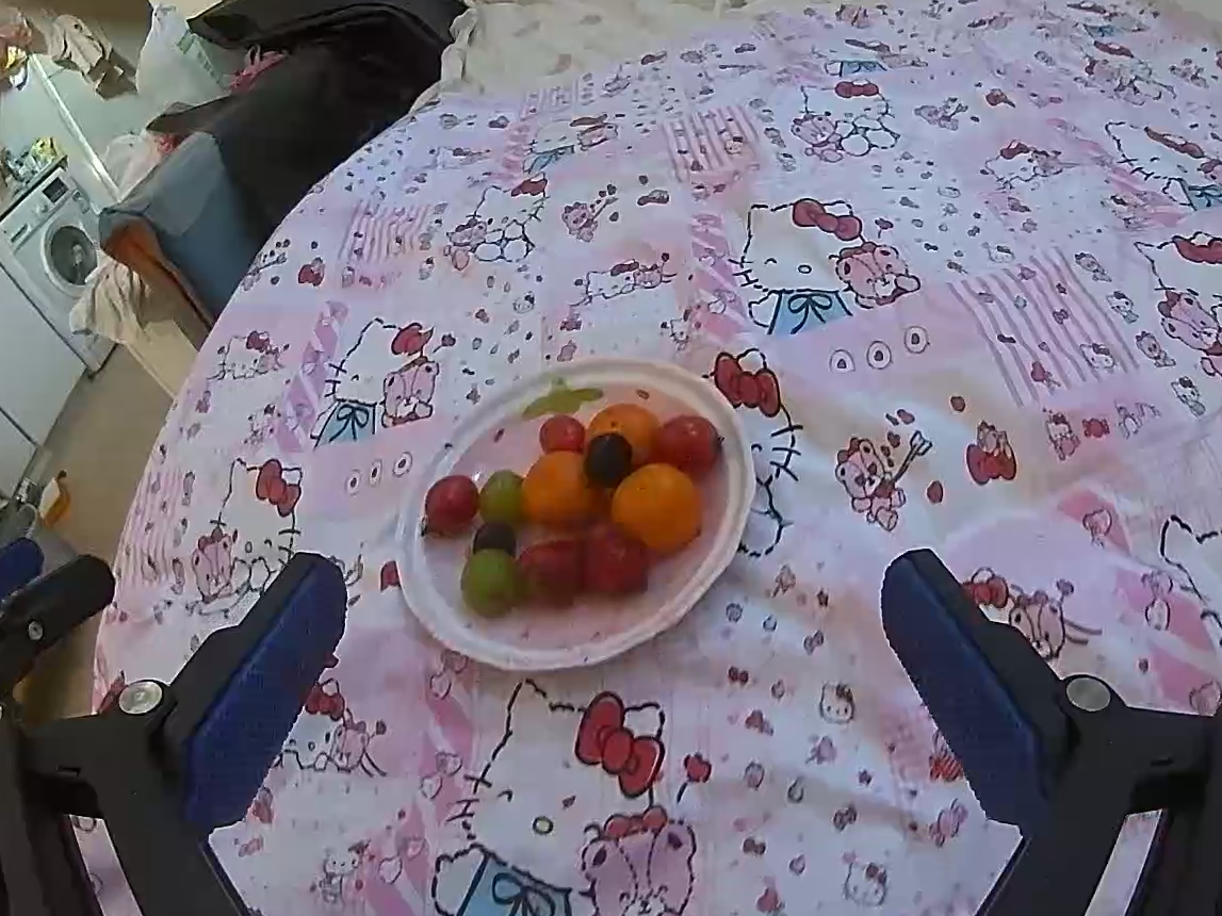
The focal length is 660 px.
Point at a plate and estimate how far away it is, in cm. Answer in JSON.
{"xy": [500, 438], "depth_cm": 40.4}
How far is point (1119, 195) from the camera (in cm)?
34.6
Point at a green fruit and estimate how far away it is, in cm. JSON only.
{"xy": [488, 577], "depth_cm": 31.5}
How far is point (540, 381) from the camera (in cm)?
41.1
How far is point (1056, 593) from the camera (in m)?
0.209
